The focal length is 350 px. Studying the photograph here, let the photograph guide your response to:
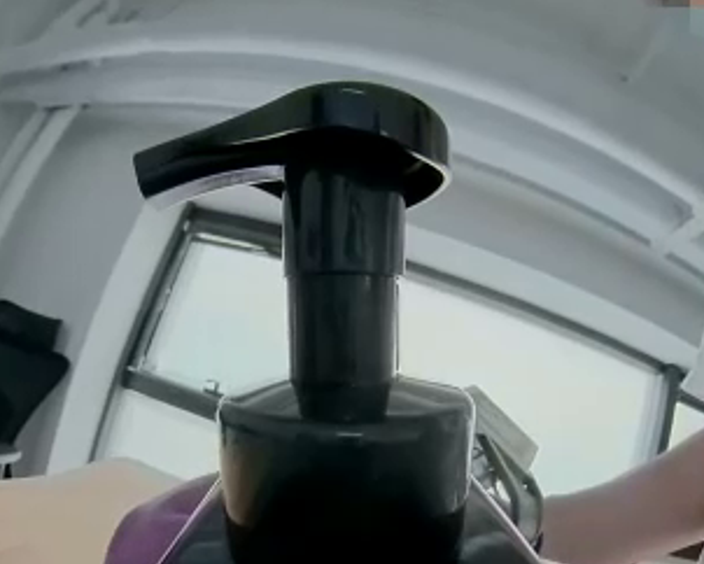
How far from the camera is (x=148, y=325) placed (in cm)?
144.4

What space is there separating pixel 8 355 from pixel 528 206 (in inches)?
80.53

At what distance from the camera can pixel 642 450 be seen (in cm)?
136.0

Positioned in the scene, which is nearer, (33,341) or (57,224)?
(33,341)

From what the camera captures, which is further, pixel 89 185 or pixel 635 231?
pixel 89 185

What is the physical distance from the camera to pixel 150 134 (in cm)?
152.1

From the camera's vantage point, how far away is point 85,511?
38.5 cm

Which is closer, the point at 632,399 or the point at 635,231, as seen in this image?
the point at 635,231

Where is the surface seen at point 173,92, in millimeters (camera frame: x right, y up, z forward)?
(-652, 756, 1264)

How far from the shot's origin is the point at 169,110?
4.799 feet

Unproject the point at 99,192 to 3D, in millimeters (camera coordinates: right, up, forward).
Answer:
(-1093, 457, 1409)

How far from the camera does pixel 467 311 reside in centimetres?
157.3

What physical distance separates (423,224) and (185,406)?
1205mm

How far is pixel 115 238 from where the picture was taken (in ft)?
4.31

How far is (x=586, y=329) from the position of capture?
5.053 ft

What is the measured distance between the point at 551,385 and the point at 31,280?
2.38 meters

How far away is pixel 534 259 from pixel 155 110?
5.589 feet

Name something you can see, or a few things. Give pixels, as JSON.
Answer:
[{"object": "dispenser", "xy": [336, 490]}, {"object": "cloth", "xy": [157, 523]}]
